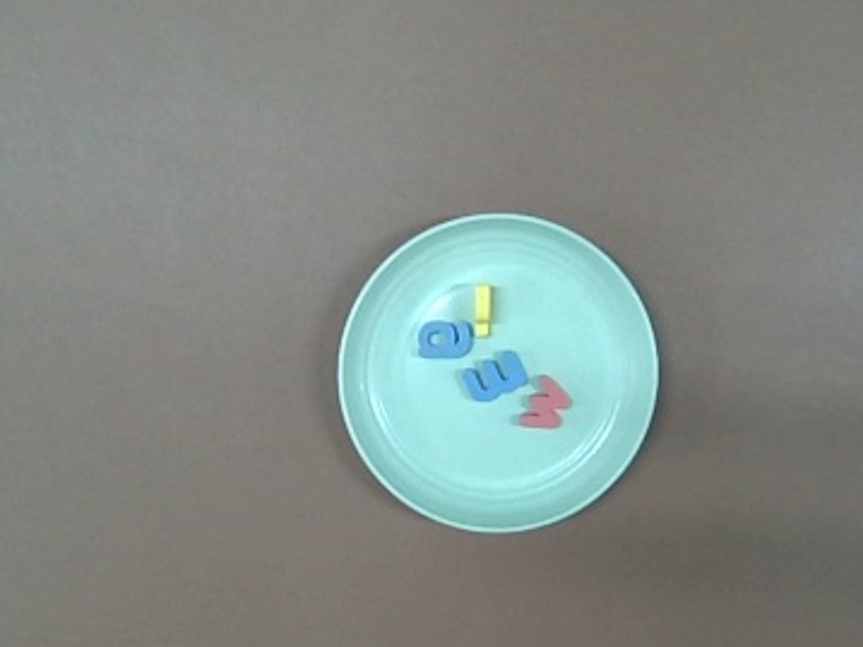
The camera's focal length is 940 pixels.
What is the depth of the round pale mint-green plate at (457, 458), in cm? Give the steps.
Actual size ≈ 19.9 cm
Opposite edges: (340, 372), (657, 372)
Apparent size = 657 − 340 = 317 px
Depth = focal length × actual size ÷ apparent size = 940 × 19.9 ÷ 317 = 59.0 cm
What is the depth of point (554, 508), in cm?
59.8
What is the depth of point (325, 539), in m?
0.620
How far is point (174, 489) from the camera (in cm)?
61.1
